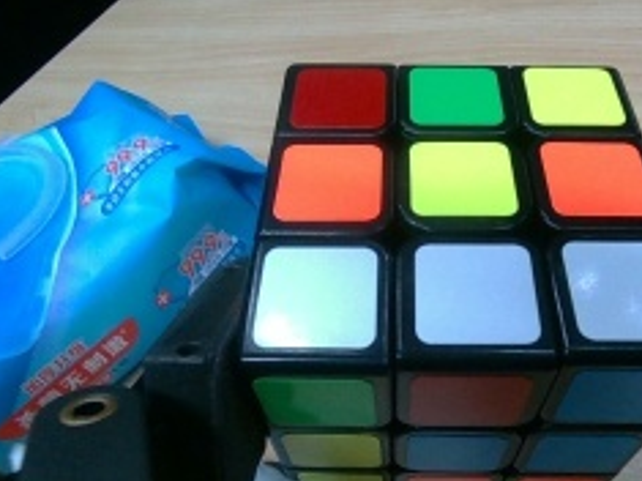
What's the range from the camera to the point at <127, 127> (metres)? Roughly is fine. Format: JSON
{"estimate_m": 0.26}

the camera and the point at <416, 50> less than 0.6 meters apart? Format: JSON
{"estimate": true}

Estimate how far the point at <127, 127> lies from the point at <351, 394> in the physical scene. Report lengths in metres. Roughly is fine. Format: JSON
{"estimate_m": 0.21}

